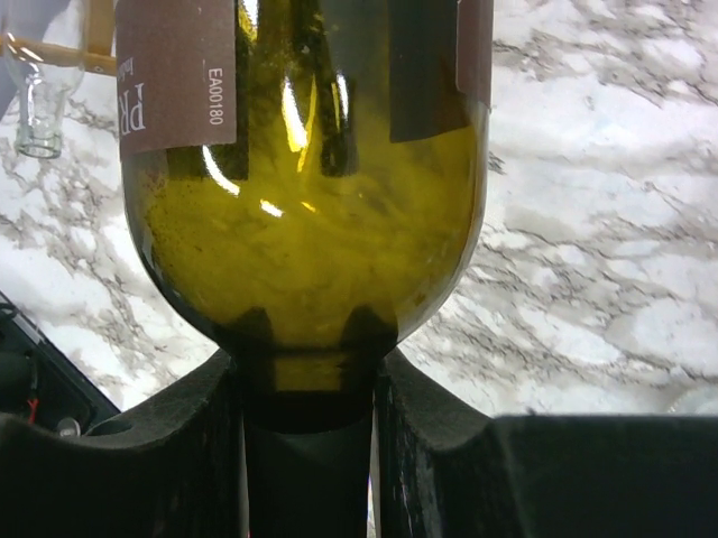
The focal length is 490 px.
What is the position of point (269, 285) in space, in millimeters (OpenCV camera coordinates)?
(-16, 3, 84)

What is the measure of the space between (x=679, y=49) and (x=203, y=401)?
43.9 cm

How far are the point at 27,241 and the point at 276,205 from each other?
1.906ft

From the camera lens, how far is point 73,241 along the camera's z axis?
1.681ft

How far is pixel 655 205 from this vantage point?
0.365 metres

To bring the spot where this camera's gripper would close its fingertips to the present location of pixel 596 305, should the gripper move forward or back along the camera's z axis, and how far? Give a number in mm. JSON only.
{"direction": "forward", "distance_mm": 218}

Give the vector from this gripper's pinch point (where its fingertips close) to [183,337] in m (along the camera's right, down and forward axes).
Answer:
(-0.156, 0.046, 0.309)

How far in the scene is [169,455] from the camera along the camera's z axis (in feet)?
0.202

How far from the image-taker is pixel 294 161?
0.257ft

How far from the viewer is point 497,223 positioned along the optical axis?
39.4cm

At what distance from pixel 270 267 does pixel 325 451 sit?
0.046 meters

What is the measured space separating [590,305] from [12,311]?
22.59 inches

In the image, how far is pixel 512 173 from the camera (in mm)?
397

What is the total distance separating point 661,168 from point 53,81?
18.41 inches

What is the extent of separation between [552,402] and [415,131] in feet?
1.101

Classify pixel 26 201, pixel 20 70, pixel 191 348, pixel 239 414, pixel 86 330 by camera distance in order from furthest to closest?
pixel 26 201 → pixel 86 330 → pixel 191 348 → pixel 20 70 → pixel 239 414

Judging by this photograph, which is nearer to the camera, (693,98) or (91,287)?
(693,98)

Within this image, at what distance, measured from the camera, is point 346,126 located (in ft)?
0.257

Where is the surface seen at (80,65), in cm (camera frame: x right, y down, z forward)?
(-23.7, -17.3, 39.8)

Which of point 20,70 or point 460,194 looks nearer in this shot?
point 460,194

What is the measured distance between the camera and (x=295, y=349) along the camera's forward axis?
9.2 cm

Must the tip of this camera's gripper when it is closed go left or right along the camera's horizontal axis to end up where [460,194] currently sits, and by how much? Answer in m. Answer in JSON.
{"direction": "right", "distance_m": 0.032}

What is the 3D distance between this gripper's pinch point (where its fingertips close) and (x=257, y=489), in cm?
5.1

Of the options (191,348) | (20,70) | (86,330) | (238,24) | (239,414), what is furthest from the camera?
(86,330)

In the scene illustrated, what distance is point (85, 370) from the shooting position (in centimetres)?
48.5

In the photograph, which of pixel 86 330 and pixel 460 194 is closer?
pixel 460 194

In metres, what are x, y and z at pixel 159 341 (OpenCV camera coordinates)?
(-0.195, 0.071, 0.465)
